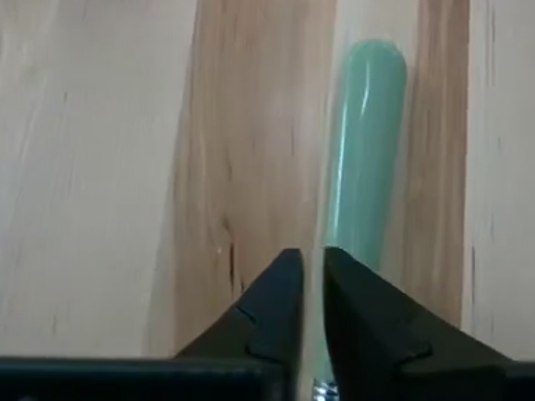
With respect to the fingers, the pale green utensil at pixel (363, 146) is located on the right.
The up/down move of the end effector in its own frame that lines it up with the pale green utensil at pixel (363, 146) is 1 in up.
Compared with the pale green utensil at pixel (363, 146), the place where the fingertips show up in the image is lower.
